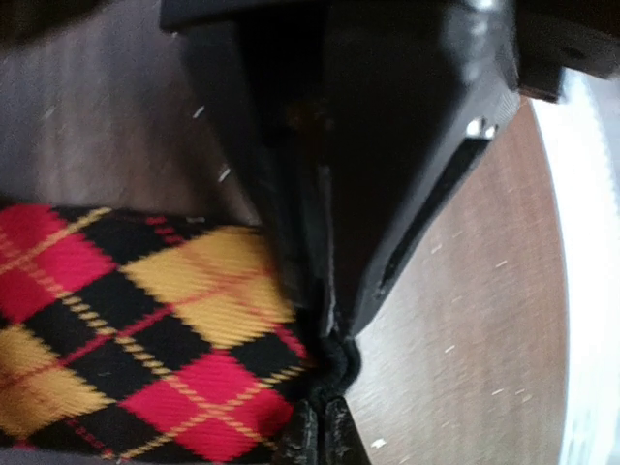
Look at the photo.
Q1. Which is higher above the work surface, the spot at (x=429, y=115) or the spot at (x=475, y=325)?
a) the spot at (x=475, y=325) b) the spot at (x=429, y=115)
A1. b

